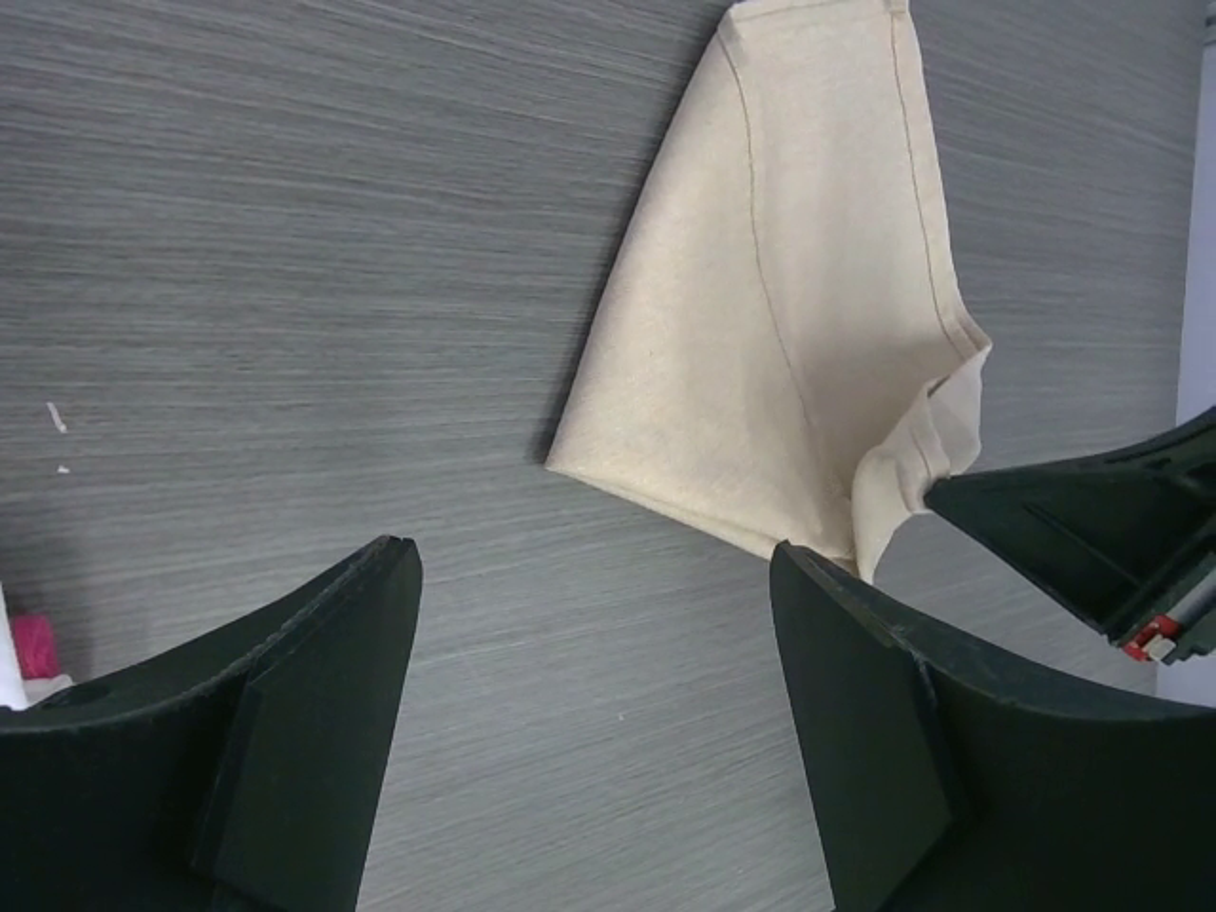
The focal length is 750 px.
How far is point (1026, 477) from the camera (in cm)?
29.1
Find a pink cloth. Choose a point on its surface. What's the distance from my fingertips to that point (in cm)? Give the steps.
Where the fingertips would meet: pixel (593, 551), depth: about 14.9 cm
Pink cloth: pixel (31, 627), depth: about 23.0 cm
Forward = object depth - fingertip depth = 23.0 - 14.9 = 8.1 cm
Right of the fingertips: about -17.7 cm
Down from the fingertips: about 3.4 cm
Straight-line distance = sqrt(forward^2 + right^2 + down^2) = sqrt(8.1^2 + (-17.7)^2 + 3.4^2) = 19.8 cm
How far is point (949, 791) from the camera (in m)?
0.073
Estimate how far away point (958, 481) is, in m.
0.305
